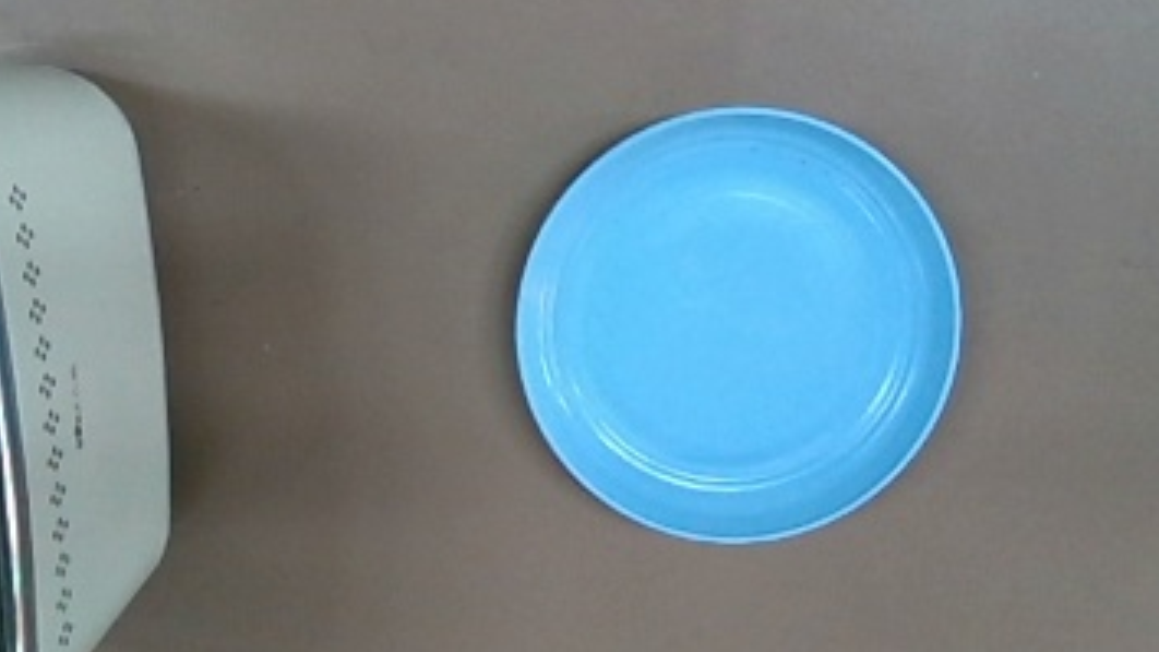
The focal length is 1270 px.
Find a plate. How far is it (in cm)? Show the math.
Pixel: (741, 296)
Endpoints: (518, 326), (960, 326)
Size in pixels = 960 - 518 = 442 px
True size ≈ 19.9 cm
Distance = focal length * true size / size in pixels = 1270 * 19.9 / 442 = 57.2 cm
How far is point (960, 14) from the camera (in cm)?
56.6
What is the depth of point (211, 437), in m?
0.59
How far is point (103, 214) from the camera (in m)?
0.50
